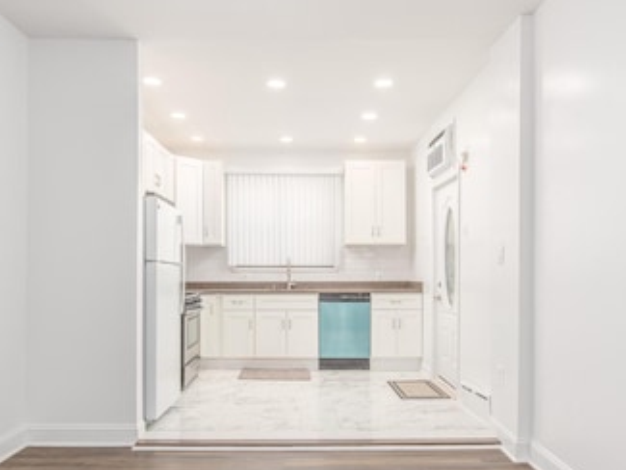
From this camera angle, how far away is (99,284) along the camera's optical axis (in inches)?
141

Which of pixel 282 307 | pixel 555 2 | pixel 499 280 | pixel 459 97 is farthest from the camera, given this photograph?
pixel 282 307

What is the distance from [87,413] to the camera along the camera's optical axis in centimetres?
353

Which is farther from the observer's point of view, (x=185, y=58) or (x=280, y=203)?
(x=280, y=203)

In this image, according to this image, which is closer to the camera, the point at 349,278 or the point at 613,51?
the point at 613,51

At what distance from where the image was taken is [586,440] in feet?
8.47

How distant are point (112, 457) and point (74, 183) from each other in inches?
69.4

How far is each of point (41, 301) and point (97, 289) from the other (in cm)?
37

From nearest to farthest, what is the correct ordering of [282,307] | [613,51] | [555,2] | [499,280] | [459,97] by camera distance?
[613,51], [555,2], [499,280], [459,97], [282,307]

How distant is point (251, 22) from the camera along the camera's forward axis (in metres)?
3.40

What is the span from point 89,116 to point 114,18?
655mm

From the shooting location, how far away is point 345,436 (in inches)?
146

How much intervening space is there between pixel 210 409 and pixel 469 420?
206 centimetres

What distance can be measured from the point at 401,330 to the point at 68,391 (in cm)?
394

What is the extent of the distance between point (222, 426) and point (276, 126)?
3204mm

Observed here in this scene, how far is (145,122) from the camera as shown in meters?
5.67

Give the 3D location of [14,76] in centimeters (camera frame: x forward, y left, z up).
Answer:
(351, 187, 98)

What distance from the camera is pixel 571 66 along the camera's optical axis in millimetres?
2869

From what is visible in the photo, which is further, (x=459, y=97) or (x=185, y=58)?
(x=459, y=97)

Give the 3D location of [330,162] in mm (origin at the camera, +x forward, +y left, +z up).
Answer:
(7179, -218, 901)

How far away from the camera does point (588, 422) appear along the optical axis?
2.57m

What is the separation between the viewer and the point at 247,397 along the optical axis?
491 cm

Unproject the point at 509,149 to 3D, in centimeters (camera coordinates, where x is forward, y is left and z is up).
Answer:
(347, -121, 52)
